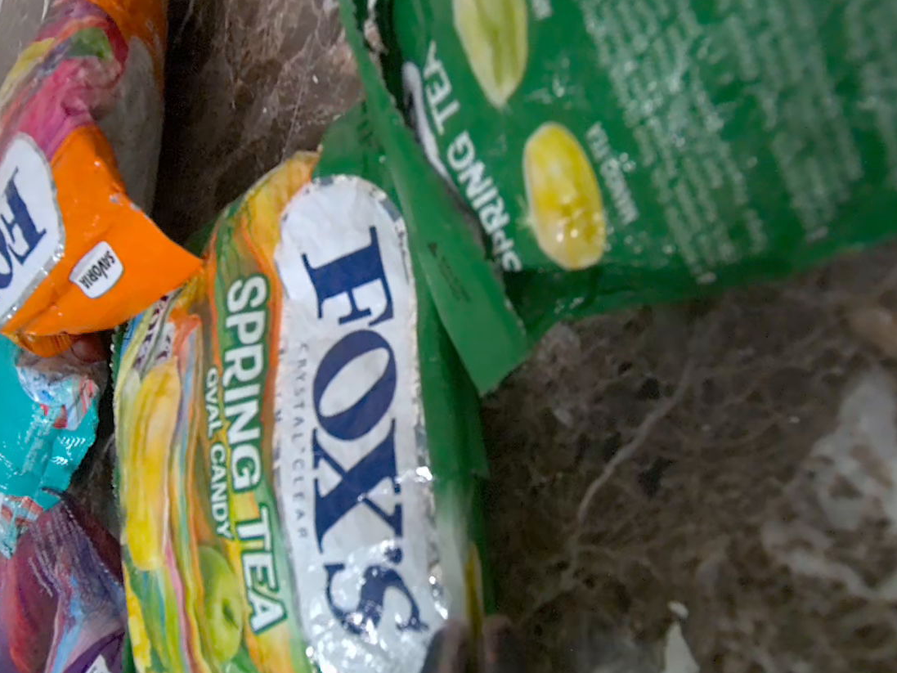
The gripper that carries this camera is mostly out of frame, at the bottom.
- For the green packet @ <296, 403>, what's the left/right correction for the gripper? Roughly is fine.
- Close to 3 cm to the left.
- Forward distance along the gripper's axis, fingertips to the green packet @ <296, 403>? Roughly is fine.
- 3 cm from the fingertips.
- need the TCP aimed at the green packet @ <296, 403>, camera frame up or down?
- The gripper should go up.
